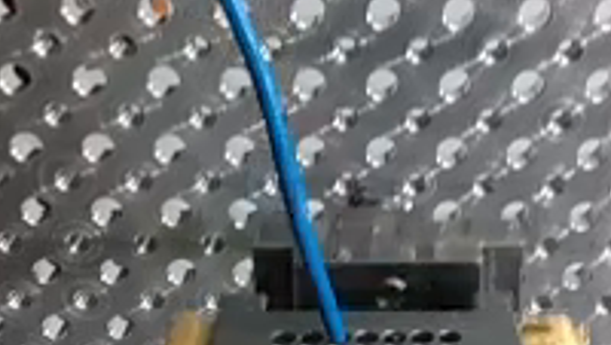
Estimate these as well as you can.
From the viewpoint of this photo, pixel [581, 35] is 25.2 centimeters away.
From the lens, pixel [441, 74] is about 25.9 centimeters away.
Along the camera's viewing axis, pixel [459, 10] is 25.1 centimeters out.
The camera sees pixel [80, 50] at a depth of 26.3 centimeters.
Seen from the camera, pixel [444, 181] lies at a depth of 27.1 centimeters.
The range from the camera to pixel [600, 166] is 26.6 centimeters.
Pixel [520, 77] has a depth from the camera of 25.8 centimeters.
